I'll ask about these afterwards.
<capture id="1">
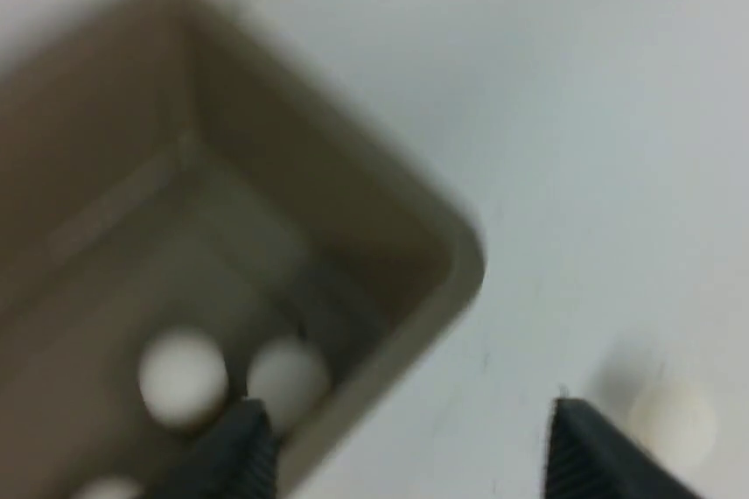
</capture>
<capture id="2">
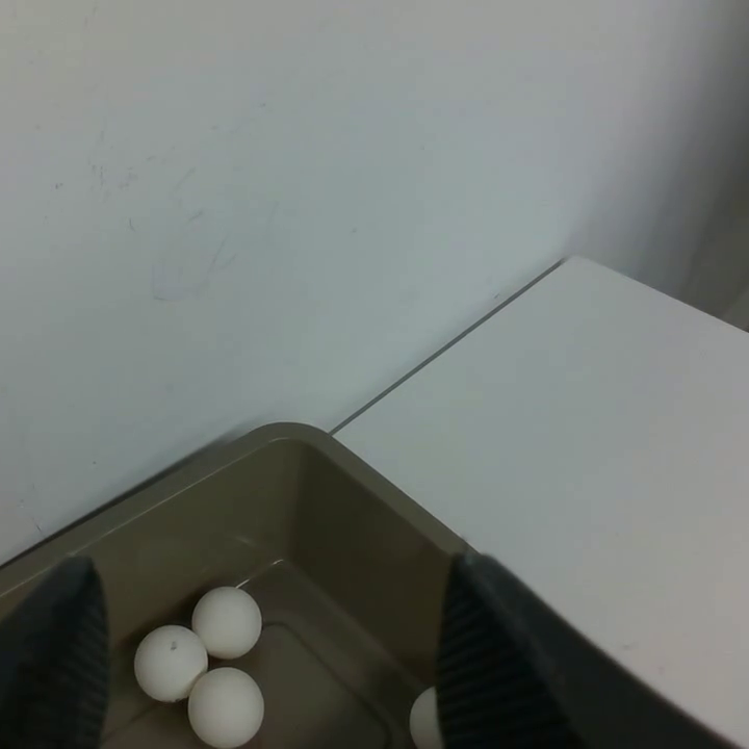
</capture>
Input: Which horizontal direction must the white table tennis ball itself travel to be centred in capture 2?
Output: right
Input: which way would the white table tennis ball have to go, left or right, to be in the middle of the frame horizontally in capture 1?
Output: right
